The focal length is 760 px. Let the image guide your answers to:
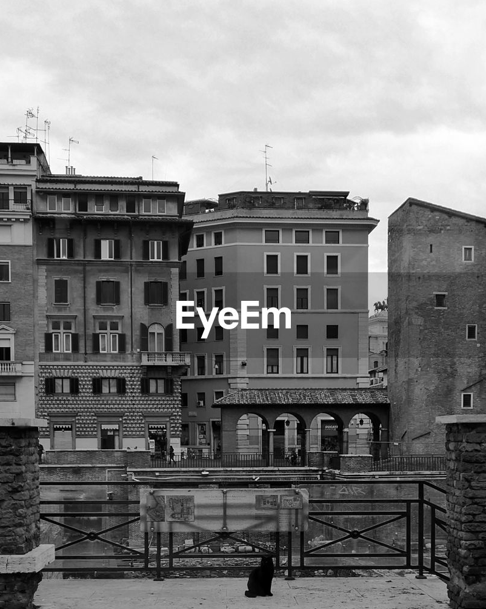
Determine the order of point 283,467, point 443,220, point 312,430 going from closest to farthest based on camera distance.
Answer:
1. point 283,467
2. point 443,220
3. point 312,430

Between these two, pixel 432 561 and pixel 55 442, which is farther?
pixel 55 442

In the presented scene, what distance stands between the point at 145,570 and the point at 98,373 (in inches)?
1600

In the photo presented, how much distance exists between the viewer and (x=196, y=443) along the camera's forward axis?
186 ft

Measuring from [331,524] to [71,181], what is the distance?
45566mm

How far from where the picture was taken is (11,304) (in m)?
47.0

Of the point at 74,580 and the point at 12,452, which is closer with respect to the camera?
the point at 12,452

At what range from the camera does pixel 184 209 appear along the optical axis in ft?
207

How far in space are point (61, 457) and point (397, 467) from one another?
1772 cm

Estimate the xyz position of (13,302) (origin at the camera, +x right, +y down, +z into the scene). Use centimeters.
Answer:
(-1429, -9, 4703)

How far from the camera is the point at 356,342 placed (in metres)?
54.7

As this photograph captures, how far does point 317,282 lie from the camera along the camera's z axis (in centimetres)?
5545

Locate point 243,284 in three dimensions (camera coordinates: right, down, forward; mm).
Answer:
(22, -1438, 55463)

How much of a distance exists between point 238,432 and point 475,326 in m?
16.9

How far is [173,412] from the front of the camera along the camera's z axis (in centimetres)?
4890

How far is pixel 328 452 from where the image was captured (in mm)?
42747

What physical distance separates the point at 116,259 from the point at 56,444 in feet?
40.8

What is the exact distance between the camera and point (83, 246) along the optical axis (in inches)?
1952

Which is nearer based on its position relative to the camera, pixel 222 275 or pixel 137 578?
pixel 137 578

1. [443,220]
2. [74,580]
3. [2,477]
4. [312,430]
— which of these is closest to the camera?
[2,477]

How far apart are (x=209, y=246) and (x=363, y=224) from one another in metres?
11.6

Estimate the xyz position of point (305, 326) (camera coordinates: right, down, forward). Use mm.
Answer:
(4509, 1609, 54996)

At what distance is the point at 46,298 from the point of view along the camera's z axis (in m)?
48.8
